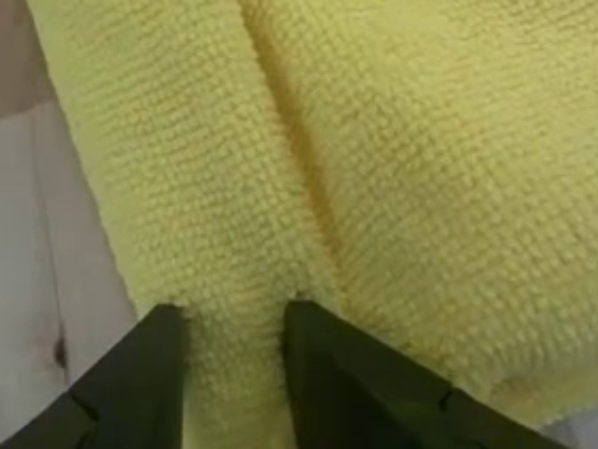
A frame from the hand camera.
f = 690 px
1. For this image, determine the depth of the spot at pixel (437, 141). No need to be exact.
10cm.
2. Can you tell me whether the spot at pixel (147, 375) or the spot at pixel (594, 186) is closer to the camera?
The spot at pixel (147, 375) is closest.
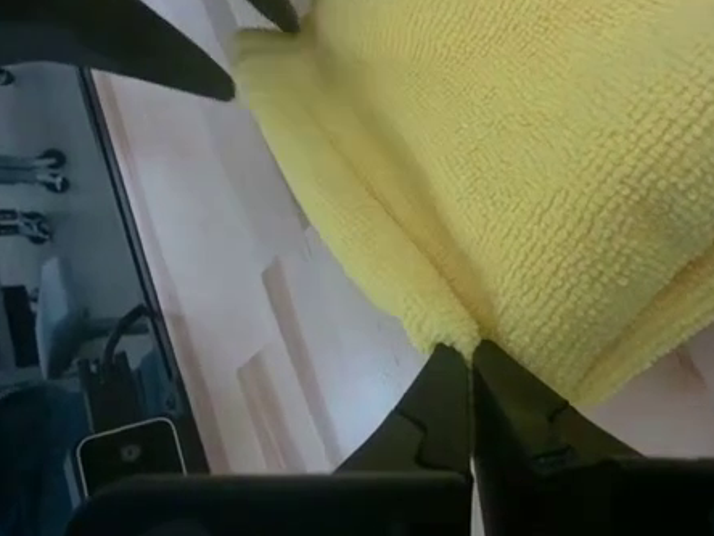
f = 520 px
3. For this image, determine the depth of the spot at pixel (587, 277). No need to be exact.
9cm.
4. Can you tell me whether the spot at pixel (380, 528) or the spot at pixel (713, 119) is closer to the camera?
The spot at pixel (380, 528) is closest.
